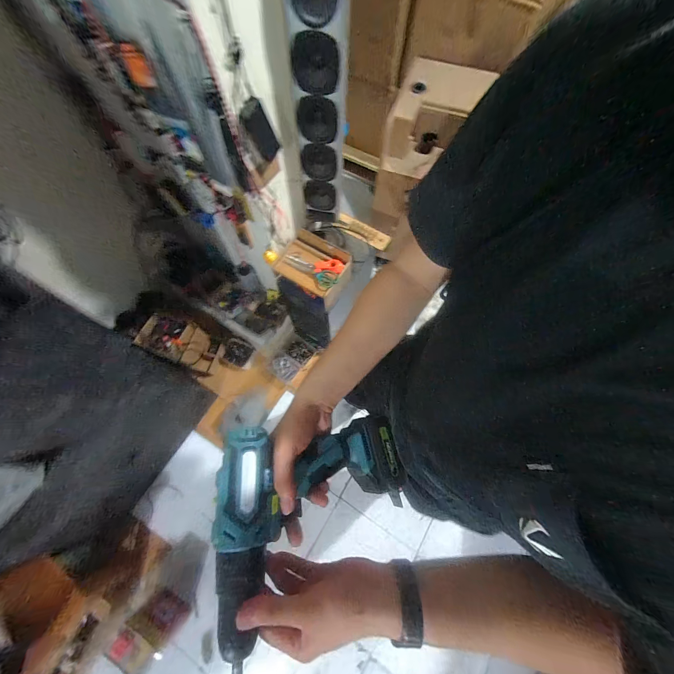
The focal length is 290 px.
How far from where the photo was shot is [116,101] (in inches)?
29.15

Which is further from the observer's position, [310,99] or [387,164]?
[387,164]

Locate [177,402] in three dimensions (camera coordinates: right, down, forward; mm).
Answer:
(-809, 332, 1443)

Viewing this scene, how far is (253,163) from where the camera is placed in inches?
28.09

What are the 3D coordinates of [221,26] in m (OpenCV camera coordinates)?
(-0.203, -0.548, 0.502)

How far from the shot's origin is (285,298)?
140.4 cm

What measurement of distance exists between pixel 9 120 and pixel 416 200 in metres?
1.32

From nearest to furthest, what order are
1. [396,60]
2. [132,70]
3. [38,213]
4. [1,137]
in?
[132,70] < [1,137] < [38,213] < [396,60]

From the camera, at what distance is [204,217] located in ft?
3.65

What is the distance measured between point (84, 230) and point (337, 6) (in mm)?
1210

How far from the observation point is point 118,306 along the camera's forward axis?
4.533 ft

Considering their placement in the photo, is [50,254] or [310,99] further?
[50,254]

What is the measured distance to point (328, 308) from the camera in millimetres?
1027

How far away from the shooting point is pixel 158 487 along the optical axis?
4.266ft

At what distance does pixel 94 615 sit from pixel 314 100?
1.89 m

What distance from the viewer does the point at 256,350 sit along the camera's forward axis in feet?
5.04

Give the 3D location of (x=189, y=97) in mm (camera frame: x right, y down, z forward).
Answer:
(-312, -506, 601)

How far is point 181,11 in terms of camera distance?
44.9cm

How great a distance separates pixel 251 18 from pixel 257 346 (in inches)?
48.31

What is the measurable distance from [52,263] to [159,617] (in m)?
1.45

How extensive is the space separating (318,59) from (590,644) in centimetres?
101.5

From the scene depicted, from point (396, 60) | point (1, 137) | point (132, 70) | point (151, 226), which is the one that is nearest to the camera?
point (132, 70)

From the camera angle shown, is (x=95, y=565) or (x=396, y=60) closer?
(x=95, y=565)
